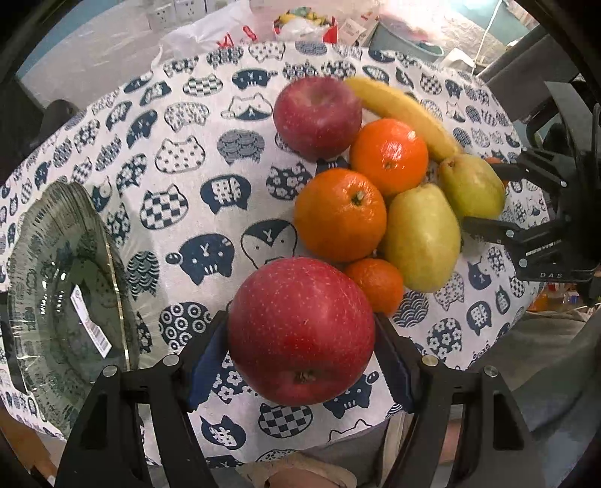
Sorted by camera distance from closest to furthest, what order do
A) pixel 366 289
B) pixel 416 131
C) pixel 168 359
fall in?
pixel 168 359 < pixel 366 289 < pixel 416 131

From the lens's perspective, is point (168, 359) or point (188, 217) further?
point (188, 217)

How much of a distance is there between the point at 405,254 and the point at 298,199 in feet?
0.27

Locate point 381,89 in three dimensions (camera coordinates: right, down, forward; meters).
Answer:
(0.074, -0.147, 0.159)

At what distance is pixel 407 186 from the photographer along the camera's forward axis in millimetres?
160

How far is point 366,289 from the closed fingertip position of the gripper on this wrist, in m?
0.04

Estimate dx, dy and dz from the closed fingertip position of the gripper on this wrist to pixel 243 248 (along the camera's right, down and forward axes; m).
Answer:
(-0.039, -0.038, 0.032)

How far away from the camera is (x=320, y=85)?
13.7 centimetres

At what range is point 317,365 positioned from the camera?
7.5cm

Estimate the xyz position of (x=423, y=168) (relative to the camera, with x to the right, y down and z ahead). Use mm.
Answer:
(100, -68, 157)

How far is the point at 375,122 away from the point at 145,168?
0.19 metres

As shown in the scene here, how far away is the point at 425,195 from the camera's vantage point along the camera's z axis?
0.14m

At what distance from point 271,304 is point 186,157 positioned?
0.15m

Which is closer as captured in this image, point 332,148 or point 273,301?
point 273,301

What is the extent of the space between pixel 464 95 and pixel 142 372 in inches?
19.03

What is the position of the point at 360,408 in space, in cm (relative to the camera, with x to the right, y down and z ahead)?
(4.8, 12.1, 14.6)

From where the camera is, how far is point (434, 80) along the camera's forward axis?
222mm

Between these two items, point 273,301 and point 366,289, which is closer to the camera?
point 273,301

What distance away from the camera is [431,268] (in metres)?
0.14

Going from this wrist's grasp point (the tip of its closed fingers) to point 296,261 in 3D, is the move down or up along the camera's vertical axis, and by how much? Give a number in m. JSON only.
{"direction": "up", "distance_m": 0.031}

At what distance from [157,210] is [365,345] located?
0.522 ft

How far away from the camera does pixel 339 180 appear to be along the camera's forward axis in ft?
0.45

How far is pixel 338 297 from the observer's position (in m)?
0.09

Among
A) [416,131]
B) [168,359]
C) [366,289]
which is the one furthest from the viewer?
[416,131]

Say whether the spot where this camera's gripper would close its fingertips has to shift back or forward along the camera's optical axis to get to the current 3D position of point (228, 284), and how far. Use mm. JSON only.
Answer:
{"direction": "forward", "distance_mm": 23}

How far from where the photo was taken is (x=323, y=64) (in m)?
0.20
